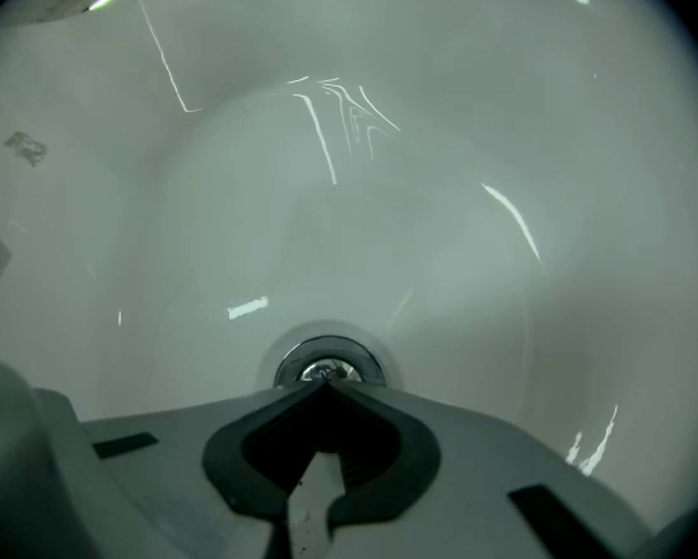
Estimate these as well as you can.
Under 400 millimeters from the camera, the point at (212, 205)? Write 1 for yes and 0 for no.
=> 1
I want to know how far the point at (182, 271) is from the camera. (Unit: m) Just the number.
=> 0.206
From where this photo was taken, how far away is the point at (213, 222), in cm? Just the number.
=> 22.5
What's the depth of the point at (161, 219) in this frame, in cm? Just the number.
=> 21.6
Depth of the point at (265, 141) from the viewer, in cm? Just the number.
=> 25.9
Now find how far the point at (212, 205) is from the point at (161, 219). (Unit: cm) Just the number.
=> 9.9
